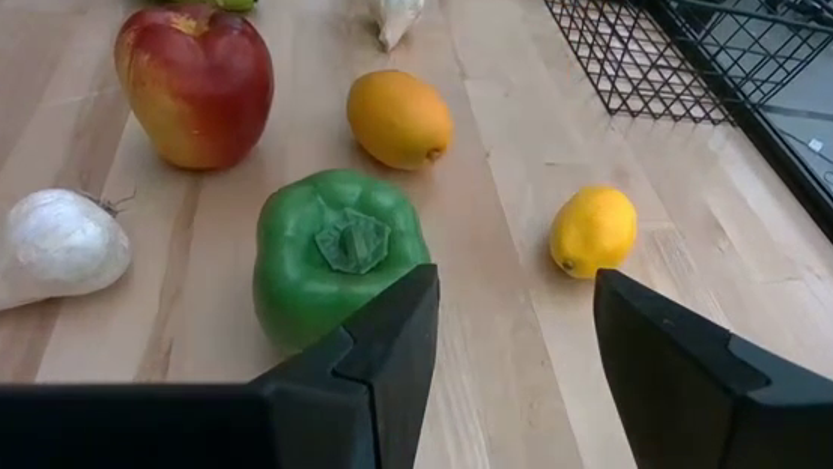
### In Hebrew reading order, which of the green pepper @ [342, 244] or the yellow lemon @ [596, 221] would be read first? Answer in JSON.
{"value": "the yellow lemon"}

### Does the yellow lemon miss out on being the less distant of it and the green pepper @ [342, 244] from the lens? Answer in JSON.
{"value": "yes"}

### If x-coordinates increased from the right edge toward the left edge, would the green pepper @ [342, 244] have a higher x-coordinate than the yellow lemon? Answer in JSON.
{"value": "yes"}

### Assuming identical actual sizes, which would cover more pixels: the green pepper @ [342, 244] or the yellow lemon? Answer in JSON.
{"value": "the green pepper"}

